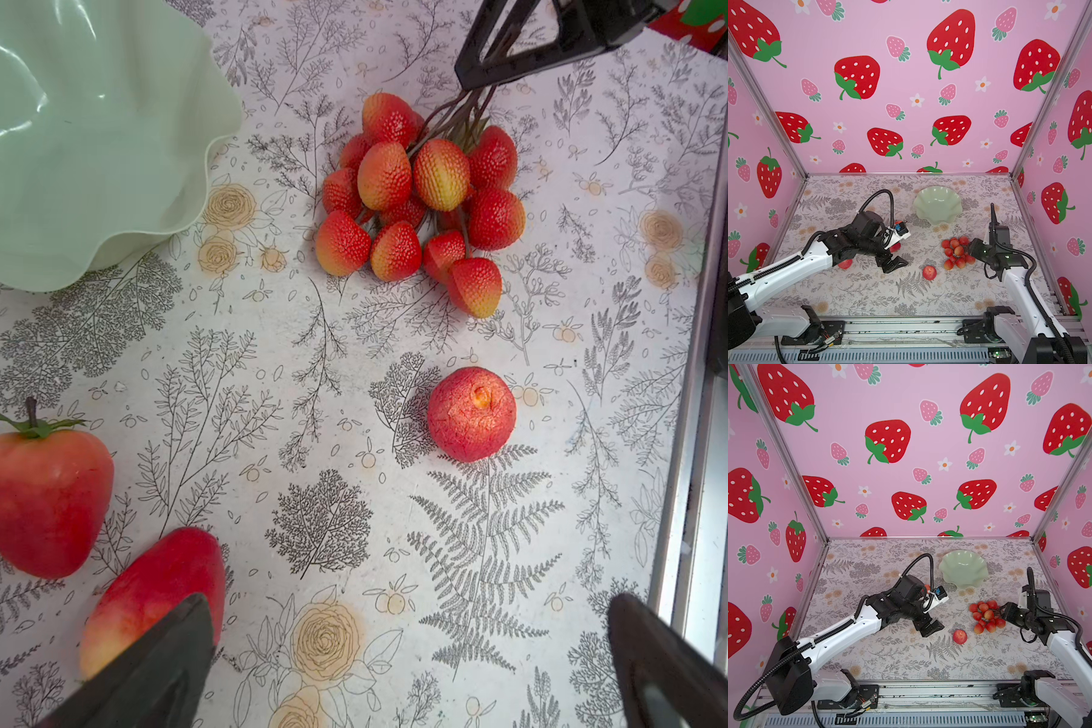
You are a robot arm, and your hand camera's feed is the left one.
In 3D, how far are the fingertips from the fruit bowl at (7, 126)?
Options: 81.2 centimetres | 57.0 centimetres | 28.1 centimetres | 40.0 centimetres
40.0 centimetres
